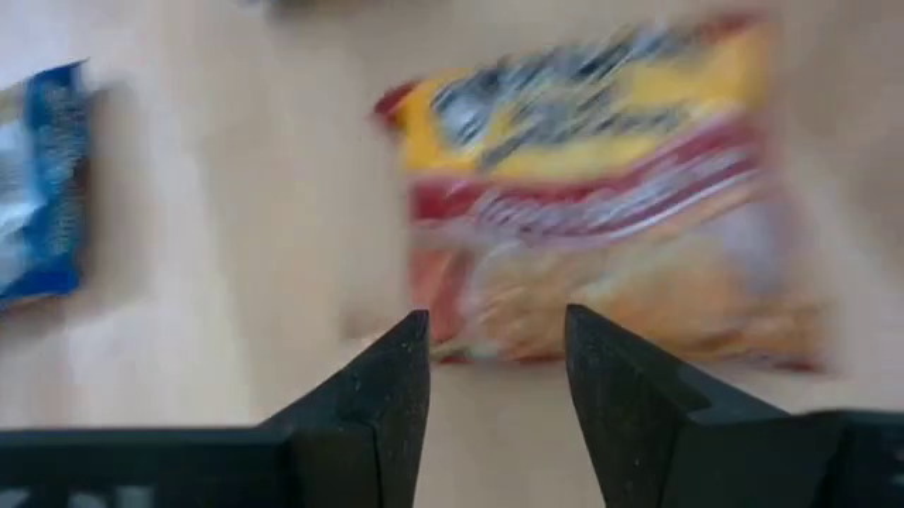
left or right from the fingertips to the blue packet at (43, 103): Left
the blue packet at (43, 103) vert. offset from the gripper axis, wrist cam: 46 mm up
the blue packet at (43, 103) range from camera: 232 mm
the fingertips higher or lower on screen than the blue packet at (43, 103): Lower
